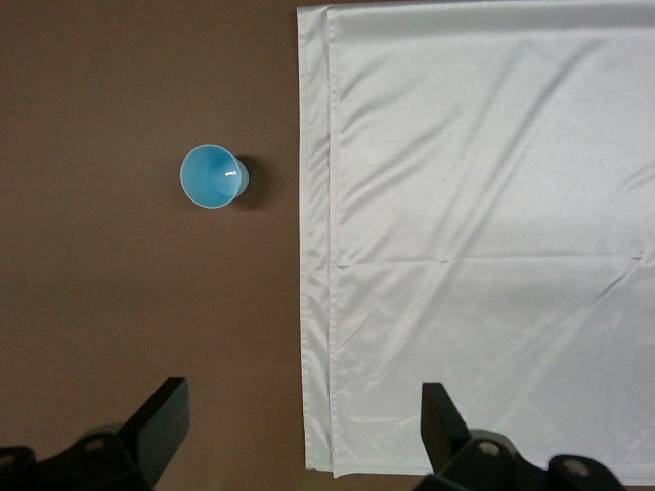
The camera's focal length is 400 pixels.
* **camera range to the cup at pixel [214, 177]:** 56.4 cm
* **depth to pixel [136, 217]:** 57.9 cm
* **pixel [611, 273] camera distance:** 56.6 cm
* **depth at pixel [7, 341]:** 61.7 cm
* **sensor-to-pixel [228, 416] distance:** 62.5 cm
